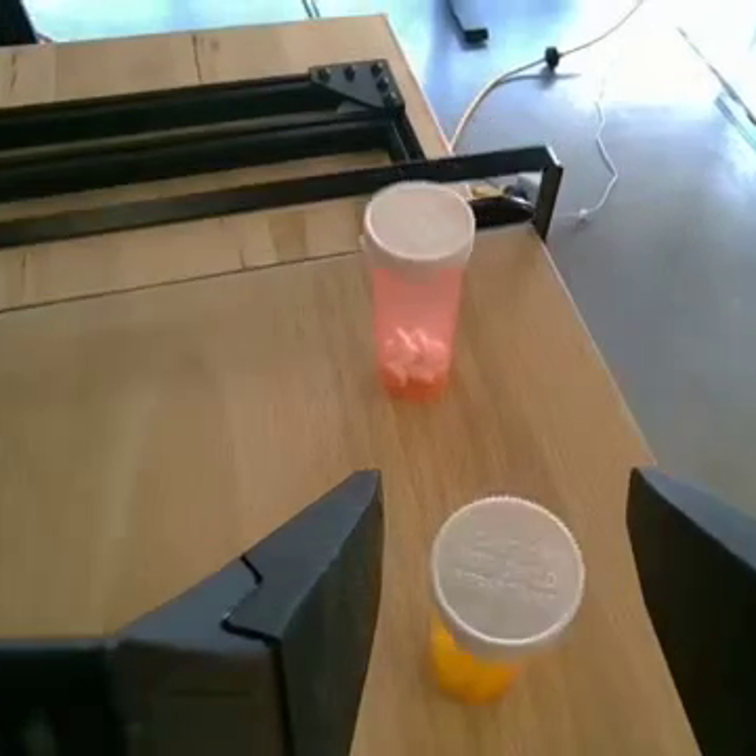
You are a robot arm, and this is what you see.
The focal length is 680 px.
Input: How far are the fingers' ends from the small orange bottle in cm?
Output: 2.0
